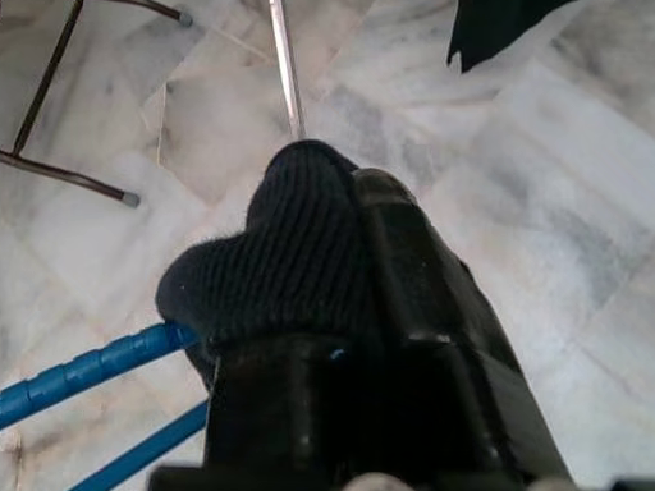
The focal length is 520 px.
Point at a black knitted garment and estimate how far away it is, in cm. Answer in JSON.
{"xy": [214, 289], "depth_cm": 6.5}
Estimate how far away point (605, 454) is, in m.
0.601
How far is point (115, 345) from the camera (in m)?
0.103
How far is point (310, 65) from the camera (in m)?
0.984
